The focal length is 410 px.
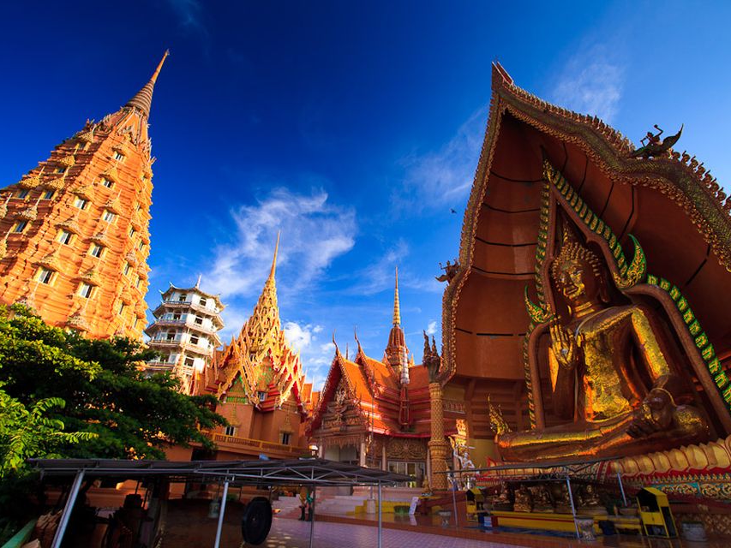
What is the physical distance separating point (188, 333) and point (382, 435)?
101ft

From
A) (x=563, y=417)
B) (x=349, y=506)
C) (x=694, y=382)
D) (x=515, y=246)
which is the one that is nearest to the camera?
(x=694, y=382)

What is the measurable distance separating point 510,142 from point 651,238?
3722mm

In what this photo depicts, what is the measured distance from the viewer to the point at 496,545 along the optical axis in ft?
18.2

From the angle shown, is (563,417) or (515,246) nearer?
(563,417)

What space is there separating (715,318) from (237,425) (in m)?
20.7

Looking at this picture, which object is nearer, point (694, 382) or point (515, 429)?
point (694, 382)

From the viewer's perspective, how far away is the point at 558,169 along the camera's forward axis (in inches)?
345

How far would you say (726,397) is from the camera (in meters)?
5.16

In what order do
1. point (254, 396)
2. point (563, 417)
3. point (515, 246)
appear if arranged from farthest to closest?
point (254, 396) > point (515, 246) > point (563, 417)

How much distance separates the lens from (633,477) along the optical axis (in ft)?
18.3

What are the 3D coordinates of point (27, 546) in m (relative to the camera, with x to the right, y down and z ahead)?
(-3.60, 2.91, 4.21)

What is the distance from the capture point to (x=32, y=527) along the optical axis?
5100 mm

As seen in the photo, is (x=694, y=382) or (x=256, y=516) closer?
(x=256, y=516)

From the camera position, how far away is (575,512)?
5749mm

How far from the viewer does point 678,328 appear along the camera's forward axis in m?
5.86

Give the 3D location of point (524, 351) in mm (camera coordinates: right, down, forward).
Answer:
(3445, 1694, 8956)

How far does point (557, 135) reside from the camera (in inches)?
293

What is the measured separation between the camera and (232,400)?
74.3ft

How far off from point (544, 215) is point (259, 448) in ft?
56.3

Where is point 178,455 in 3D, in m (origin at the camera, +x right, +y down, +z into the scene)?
(-8.13, 7.88, 17.39)

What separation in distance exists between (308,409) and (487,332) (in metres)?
17.3

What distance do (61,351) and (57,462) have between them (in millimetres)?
4097
